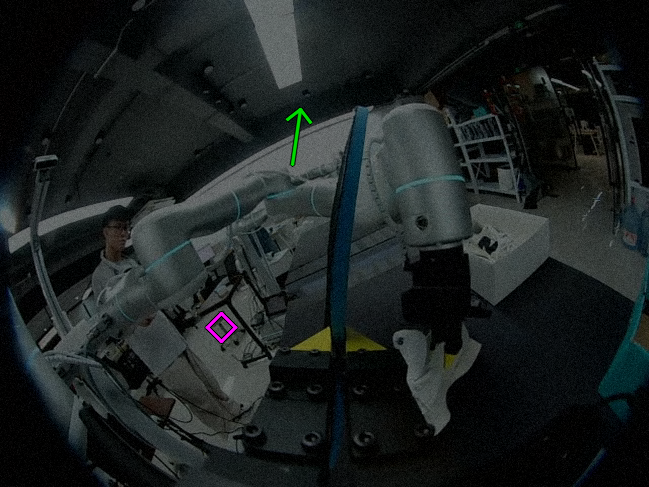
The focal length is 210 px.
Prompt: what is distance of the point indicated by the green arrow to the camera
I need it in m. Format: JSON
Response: {"estimate_m": 3.94}

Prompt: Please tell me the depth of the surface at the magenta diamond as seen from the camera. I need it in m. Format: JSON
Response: {"estimate_m": 2.36}

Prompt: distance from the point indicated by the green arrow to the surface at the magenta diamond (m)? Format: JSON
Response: {"estimate_m": 4.49}

